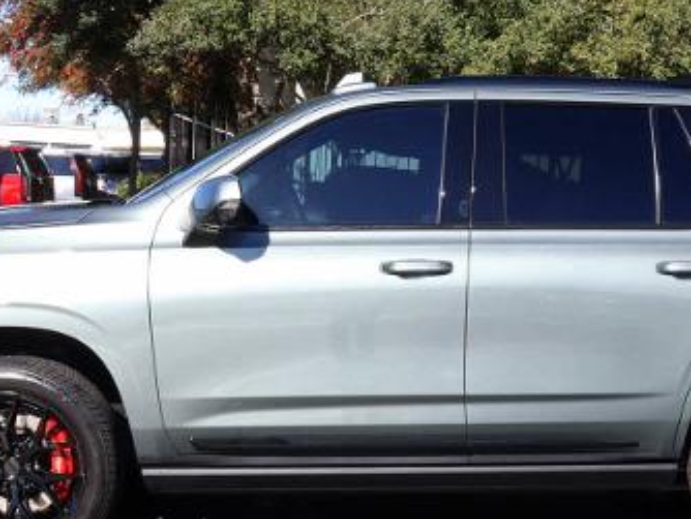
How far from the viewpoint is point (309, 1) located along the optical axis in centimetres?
1686

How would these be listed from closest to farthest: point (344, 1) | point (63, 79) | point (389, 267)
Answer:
1. point (389, 267)
2. point (344, 1)
3. point (63, 79)

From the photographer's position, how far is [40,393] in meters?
5.24

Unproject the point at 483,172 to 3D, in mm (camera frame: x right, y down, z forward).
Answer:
(554, -350, 5383)

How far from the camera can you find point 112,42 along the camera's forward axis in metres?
21.2

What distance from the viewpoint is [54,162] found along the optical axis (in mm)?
33236

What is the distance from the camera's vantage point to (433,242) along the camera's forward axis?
5234 mm

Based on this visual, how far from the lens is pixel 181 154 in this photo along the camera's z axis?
35780 mm

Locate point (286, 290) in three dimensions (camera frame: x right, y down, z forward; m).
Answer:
(-0.22, 0.12, 5.17)

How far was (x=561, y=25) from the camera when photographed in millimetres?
15587

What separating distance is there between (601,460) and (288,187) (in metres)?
1.67

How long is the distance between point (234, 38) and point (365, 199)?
41.1 ft

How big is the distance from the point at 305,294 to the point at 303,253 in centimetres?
17

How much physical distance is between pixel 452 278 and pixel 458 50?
1109 centimetres

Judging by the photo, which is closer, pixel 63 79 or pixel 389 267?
pixel 389 267

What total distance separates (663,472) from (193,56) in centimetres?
1727

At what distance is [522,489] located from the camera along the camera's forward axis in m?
5.33

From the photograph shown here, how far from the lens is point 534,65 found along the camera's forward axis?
52.3ft

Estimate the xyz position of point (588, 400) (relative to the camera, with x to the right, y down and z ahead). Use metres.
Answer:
(0.96, 0.56, 5.24)

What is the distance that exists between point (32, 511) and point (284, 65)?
1272 centimetres

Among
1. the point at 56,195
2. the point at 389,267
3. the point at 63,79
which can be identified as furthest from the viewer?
the point at 63,79

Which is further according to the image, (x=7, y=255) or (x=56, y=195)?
(x=56, y=195)

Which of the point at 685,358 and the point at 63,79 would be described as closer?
the point at 685,358
